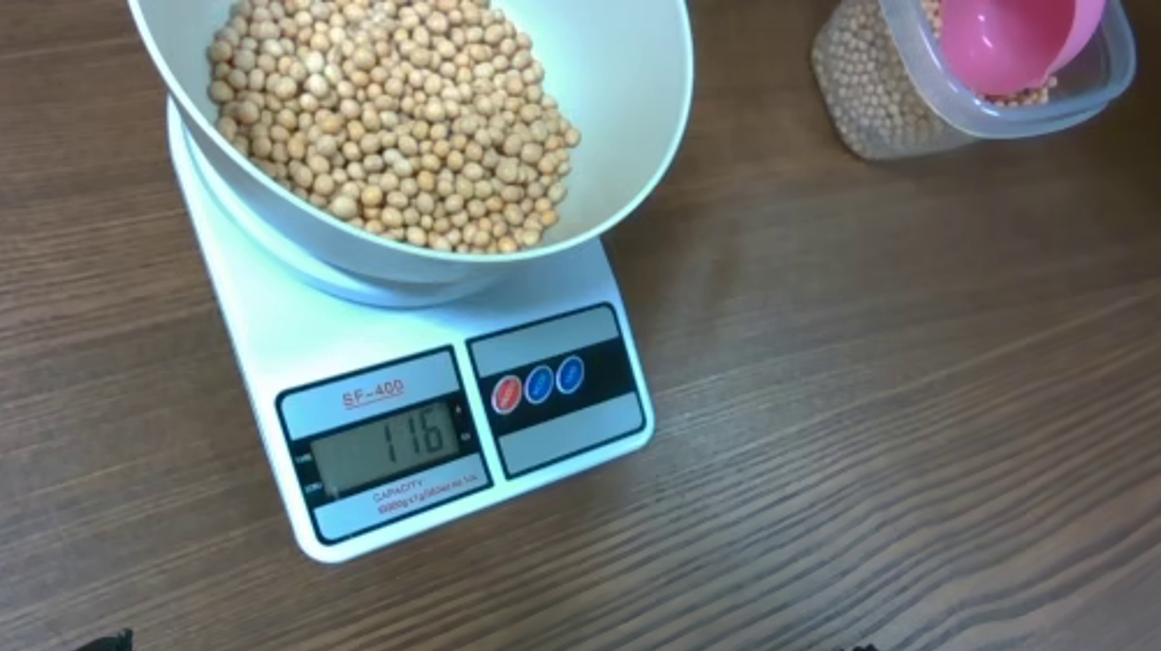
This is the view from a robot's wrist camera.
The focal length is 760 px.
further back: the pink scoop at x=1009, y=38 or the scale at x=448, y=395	the pink scoop
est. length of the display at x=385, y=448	2.0 in
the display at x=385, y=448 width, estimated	0.8 in
